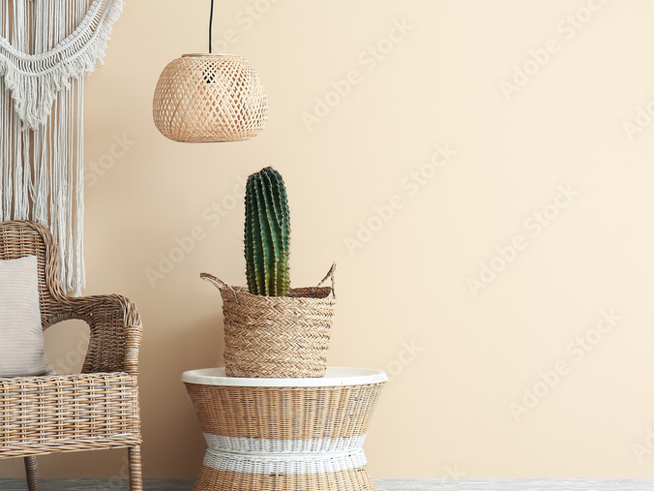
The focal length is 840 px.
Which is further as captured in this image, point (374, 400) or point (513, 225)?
point (513, 225)

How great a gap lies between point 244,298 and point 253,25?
1014mm

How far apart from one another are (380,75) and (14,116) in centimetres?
125

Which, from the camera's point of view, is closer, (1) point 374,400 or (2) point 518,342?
(1) point 374,400

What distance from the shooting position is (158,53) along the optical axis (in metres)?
2.84

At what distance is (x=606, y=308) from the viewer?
9.54ft

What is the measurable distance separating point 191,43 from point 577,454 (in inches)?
75.3

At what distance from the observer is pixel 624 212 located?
9.58 feet

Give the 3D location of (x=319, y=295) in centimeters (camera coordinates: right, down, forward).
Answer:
(-2, 15, 254)

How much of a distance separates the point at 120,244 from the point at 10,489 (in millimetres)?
881

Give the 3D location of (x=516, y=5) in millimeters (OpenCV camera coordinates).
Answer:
(648, -823, 2894)

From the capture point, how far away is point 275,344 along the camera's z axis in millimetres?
2362

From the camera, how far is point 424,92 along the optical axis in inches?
114

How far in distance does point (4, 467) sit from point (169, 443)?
0.55 metres

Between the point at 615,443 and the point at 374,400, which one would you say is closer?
the point at 374,400

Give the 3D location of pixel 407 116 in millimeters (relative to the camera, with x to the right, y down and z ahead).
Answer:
(276, -441, 2883)

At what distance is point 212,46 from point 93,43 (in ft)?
1.31

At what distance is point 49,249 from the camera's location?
8.80ft

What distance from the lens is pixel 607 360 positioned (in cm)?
291

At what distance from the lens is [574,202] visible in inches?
115

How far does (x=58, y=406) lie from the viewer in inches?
85.4
